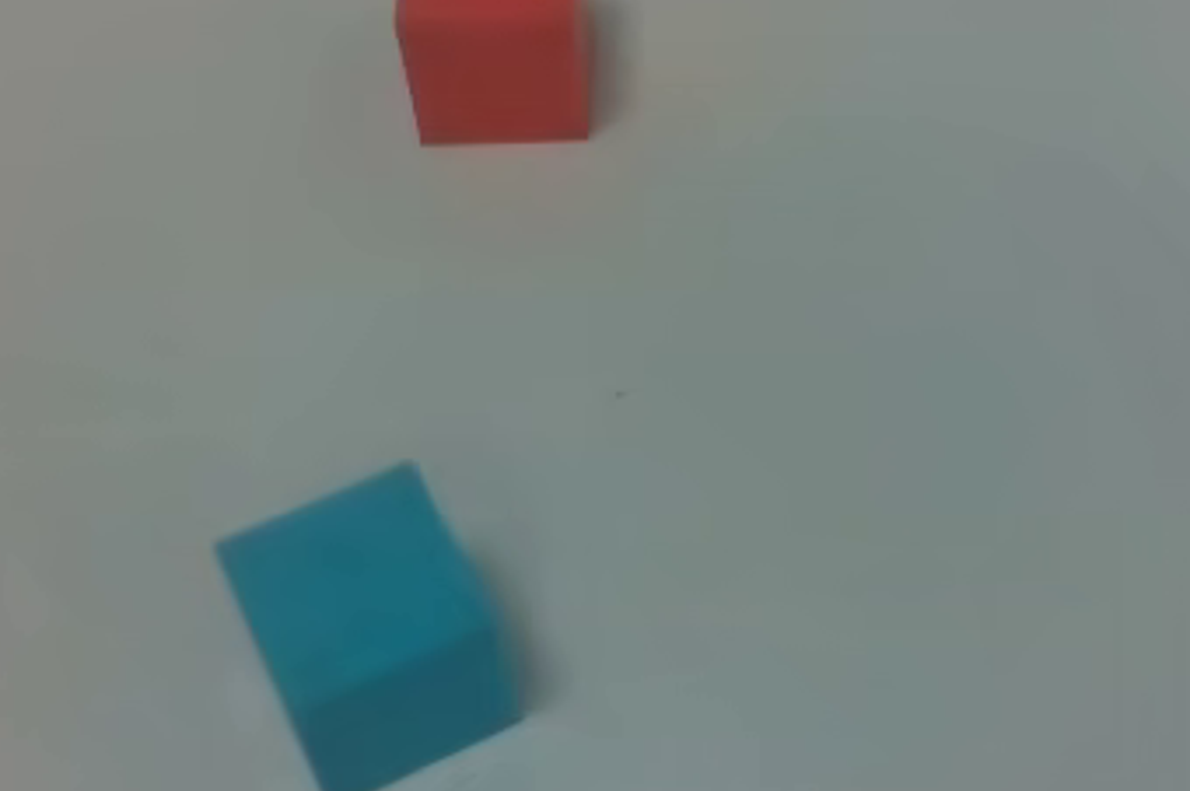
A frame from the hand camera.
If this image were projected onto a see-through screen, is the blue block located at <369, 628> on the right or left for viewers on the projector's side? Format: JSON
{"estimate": "left"}
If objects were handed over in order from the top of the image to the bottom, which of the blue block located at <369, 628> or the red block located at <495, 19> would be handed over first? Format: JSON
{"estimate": "the red block"}
